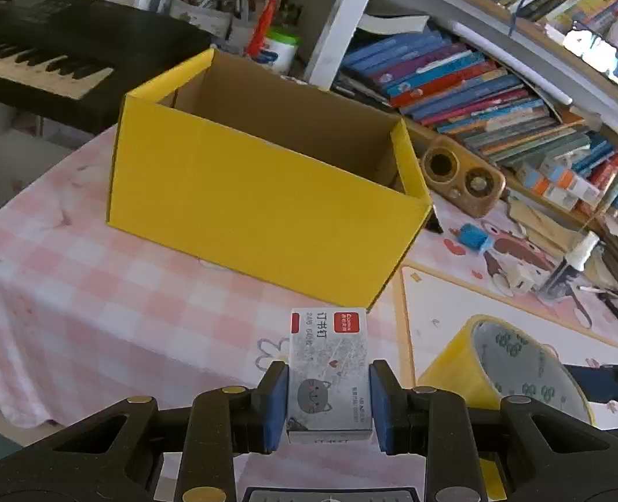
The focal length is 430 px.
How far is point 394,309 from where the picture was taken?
1.299 ft

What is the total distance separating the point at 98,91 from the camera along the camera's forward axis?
1.658 ft

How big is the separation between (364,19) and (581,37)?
0.43 m

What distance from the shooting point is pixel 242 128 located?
0.50 m

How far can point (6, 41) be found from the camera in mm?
534

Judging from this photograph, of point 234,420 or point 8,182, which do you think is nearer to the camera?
point 234,420

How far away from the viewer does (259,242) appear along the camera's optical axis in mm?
335

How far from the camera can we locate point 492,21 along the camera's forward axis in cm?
72.5

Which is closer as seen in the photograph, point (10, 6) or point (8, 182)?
point (10, 6)

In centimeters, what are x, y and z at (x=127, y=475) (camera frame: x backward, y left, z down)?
(-6.4, 3.2, 3.9)

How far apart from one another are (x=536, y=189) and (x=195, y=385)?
2.619 feet

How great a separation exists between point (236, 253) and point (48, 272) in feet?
0.49

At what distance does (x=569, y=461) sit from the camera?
60 millimetres

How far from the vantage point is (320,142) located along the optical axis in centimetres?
49.9

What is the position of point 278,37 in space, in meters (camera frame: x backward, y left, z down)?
(-0.760, 0.063, -0.411)

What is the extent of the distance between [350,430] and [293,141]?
1.397 ft

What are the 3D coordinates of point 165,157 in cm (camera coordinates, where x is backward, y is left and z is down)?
(-29.9, 10.5, -6.8)

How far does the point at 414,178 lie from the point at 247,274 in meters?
0.16

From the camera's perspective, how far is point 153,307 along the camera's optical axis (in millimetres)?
295

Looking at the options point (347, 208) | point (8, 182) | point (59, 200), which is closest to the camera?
point (347, 208)

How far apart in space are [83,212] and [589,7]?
0.93 m

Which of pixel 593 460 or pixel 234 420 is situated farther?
pixel 234 420

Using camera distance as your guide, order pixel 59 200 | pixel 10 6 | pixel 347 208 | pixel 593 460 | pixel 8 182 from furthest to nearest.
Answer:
pixel 8 182
pixel 10 6
pixel 59 200
pixel 347 208
pixel 593 460
